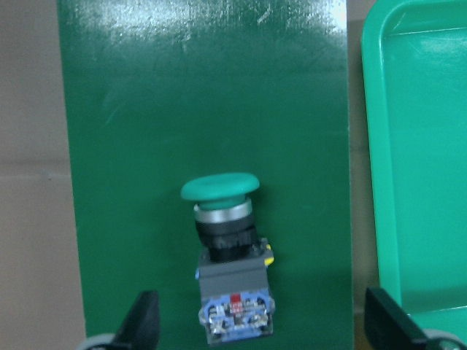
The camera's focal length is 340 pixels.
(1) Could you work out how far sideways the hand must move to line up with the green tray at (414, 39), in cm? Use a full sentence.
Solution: The lateral offset of the green tray at (414, 39) from the gripper fingertips is 12.0 centimeters right.
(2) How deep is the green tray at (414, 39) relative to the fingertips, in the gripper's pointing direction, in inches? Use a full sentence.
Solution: The along-axis distance from the fingertips to the green tray at (414, 39) works out to 4.0 inches.
